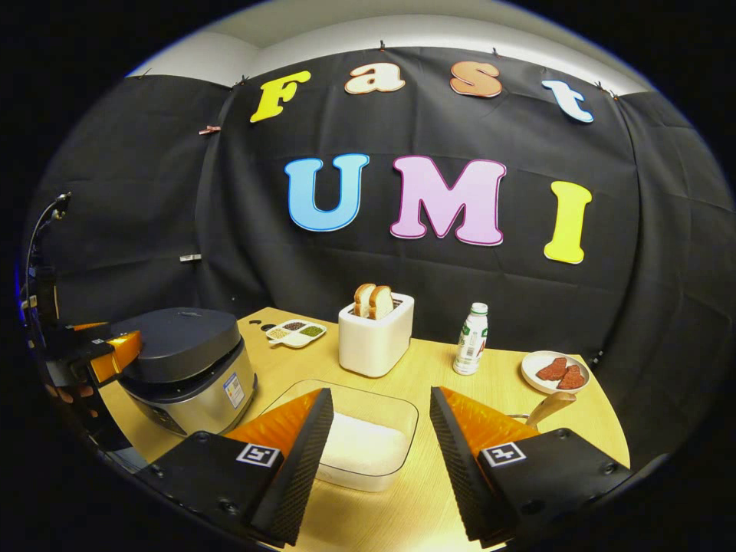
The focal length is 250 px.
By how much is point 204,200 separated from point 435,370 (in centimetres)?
110.2

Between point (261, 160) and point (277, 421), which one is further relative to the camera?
point (261, 160)

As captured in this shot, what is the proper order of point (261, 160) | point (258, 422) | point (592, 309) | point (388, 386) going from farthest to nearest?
1. point (261, 160)
2. point (592, 309)
3. point (388, 386)
4. point (258, 422)

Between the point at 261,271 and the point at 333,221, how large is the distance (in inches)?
14.03

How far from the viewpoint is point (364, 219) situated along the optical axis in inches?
30.96

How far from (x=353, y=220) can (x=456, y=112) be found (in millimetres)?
573

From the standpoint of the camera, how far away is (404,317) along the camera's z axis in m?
0.580

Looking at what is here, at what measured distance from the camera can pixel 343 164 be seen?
76.8cm

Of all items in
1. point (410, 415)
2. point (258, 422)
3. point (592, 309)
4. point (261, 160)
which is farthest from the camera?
point (261, 160)

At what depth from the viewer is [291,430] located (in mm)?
90

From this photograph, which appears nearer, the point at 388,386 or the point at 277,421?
the point at 277,421

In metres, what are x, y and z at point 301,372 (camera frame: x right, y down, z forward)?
(-0.159, 0.255, 0.523)

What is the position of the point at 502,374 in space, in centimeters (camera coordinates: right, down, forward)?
(33.5, 28.1, 50.2)

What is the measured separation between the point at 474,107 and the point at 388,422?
40.56 inches

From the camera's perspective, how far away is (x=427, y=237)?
0.737 meters

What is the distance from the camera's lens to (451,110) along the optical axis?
62.2 cm

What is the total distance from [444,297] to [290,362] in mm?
509

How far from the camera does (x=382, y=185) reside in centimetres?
74.6

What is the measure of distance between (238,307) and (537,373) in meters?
1.093

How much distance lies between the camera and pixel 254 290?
2.998 ft

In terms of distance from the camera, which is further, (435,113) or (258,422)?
(435,113)

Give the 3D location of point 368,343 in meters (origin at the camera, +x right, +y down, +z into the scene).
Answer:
(0.000, 0.160, 0.499)

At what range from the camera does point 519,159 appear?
59.2 cm
